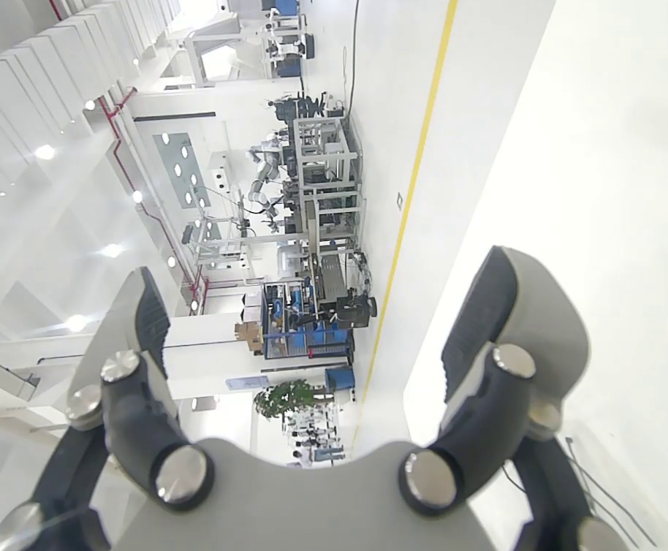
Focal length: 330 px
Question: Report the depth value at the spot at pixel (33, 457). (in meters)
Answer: around 5.10 m

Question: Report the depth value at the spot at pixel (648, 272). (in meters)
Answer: around 0.24 m

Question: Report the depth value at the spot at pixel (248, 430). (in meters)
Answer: around 6.72 m

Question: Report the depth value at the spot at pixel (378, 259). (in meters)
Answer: around 3.68 m

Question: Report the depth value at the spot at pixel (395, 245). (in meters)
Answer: around 3.04 m

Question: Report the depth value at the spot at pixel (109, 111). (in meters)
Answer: around 5.33 m

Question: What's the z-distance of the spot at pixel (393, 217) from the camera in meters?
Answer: around 2.99 m

